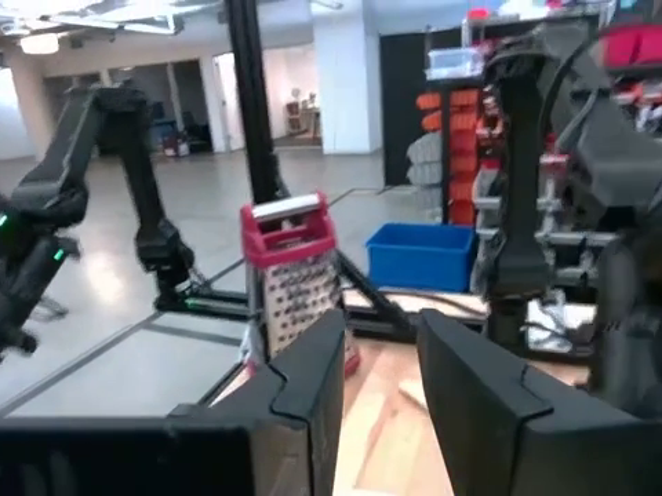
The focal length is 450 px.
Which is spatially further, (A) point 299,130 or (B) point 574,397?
(A) point 299,130

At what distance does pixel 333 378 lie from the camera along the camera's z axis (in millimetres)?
76

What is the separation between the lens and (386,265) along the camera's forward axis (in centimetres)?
233.1

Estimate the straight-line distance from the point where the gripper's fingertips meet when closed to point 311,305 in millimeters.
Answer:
460

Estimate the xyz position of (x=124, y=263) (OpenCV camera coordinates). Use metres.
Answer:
(-1.697, 0.131, 3.654)

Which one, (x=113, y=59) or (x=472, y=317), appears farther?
(x=113, y=59)

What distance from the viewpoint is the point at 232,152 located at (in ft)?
18.558

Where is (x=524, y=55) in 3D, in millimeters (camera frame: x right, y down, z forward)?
(197, -195, 444)

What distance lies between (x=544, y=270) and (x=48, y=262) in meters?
0.599

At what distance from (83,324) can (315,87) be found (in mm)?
4064

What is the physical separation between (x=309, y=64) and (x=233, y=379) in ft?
17.992

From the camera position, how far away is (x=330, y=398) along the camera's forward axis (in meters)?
0.073

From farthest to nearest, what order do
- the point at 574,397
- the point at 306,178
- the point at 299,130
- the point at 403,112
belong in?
the point at 299,130
the point at 306,178
the point at 403,112
the point at 574,397

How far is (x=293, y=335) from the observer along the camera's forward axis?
1.842 feet

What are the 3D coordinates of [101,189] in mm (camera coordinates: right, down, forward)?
(-2760, -705, 5330)

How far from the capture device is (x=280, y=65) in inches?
219.62

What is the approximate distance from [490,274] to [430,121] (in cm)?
226.6

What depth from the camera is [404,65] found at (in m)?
4.193

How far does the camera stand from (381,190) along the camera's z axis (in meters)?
4.737

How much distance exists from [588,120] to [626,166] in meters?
0.062

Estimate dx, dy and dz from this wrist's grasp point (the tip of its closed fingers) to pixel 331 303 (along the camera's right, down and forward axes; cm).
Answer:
(-1.1, 5.4, 46.9)

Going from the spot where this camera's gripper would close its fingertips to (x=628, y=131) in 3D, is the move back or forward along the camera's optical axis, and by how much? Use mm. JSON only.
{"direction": "forward", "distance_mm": 226}

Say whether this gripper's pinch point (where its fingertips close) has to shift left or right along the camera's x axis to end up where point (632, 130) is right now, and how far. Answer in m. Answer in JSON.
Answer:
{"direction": "right", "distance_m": 0.221}

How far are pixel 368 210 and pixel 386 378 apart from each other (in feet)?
12.056

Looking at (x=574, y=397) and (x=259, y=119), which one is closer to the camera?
(x=574, y=397)

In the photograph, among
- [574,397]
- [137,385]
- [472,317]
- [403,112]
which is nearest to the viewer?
[574,397]

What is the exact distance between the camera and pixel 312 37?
5.365 meters
